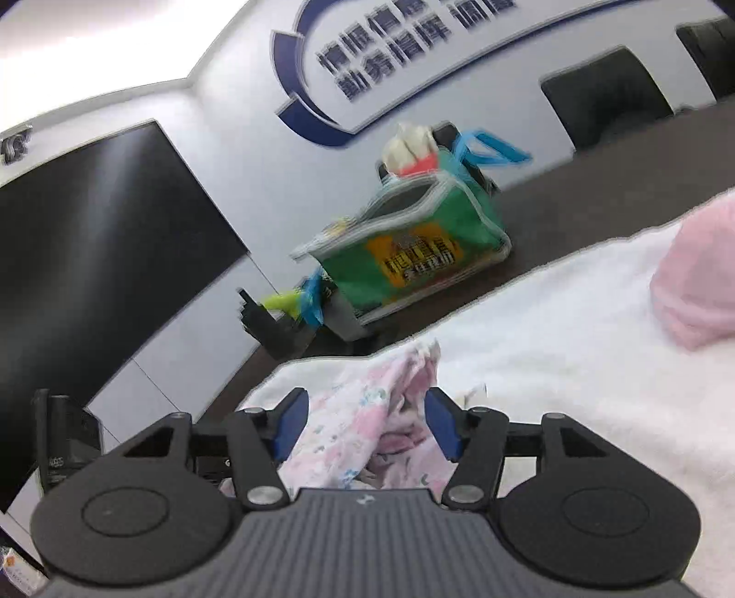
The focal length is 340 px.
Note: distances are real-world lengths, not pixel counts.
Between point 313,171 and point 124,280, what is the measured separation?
5.242 ft

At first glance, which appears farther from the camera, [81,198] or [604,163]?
[81,198]

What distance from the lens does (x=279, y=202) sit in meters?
2.73

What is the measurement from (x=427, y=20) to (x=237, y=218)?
2010mm

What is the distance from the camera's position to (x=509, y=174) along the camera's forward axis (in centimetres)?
195.7

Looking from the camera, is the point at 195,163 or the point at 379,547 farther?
the point at 195,163

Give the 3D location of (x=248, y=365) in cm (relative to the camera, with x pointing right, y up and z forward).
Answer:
(-27.6, -12.2, 76.2)

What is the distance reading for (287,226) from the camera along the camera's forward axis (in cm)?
280.8

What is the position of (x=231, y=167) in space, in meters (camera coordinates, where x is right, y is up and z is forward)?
(-1.130, 1.212, 2.534)

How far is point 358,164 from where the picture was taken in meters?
2.35

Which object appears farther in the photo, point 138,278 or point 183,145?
point 183,145

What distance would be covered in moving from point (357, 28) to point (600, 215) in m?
2.29

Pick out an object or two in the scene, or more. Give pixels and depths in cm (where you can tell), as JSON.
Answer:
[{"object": "large dark screen", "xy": [92, 257], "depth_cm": 150.3}, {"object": "plain pink garment", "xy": [698, 284]}, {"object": "towel", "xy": [551, 368], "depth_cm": 23.8}]

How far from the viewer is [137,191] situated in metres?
1.83

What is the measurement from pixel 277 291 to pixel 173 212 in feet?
3.28

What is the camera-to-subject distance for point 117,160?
1.73 metres

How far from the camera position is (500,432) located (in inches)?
3.18

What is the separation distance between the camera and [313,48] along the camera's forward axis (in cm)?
191.3
